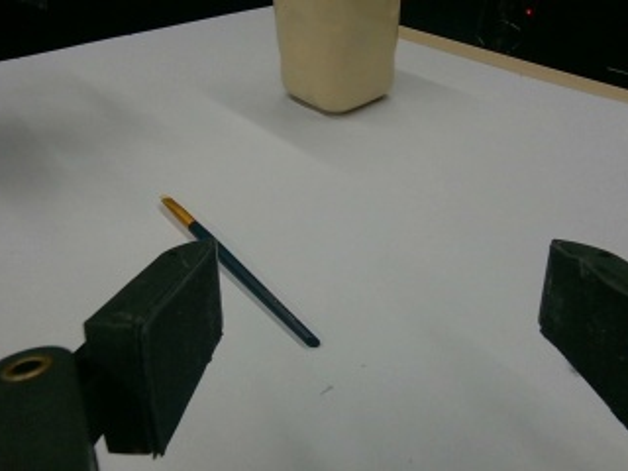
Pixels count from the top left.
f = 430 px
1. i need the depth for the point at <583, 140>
31.9 cm
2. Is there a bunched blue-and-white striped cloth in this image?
No
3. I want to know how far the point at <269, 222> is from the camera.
26.2 cm
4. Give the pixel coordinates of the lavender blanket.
Lavender blanket not visible
